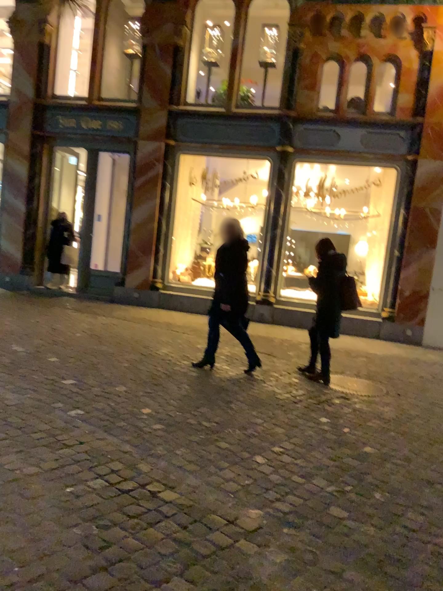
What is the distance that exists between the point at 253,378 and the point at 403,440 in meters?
1.58

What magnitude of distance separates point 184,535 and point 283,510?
1.87 ft

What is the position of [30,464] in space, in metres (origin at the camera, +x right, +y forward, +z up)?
(-1.02, 2.63, -0.94)

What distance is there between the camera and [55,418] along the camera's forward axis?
3322 mm

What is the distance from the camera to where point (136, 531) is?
2.14 m

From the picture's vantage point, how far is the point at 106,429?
10.6ft

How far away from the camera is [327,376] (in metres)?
4.97

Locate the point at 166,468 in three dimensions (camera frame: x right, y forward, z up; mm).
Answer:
(-309, 2777, -1017)

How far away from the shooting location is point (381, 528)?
2.39 m

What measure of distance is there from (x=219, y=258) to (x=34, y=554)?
10.7 feet

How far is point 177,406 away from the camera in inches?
151

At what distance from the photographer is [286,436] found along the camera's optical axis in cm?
341

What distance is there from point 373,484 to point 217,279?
2.50 m

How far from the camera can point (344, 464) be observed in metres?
3.05

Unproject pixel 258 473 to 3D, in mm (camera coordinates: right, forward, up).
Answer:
(219, 2836, -1065)

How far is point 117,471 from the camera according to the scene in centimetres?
267

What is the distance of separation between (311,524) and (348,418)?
1.63 m
